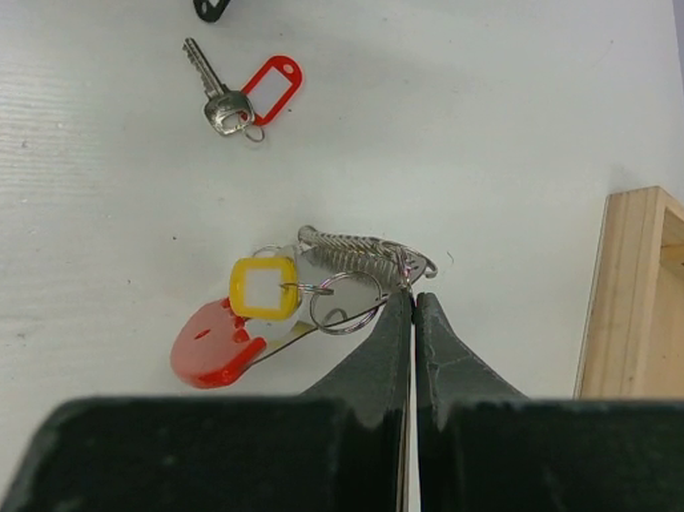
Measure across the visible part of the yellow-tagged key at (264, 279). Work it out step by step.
Physical size: about 2.4 cm
Opposite edges: (264, 257), (264, 318)
Size in pixels = 318 - 257 = 61 px
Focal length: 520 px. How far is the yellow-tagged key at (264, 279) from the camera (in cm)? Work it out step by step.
Distance from the camera = focal length * physical size / size in pixels = 520 * 2.4 / 61 = 20.5 cm
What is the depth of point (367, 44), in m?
0.336
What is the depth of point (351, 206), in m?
0.318
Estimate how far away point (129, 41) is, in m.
0.250
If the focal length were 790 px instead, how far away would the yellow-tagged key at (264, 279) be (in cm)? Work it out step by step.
Distance from the camera = focal length * physical size / size in pixels = 790 * 2.4 / 61 = 31.1 cm
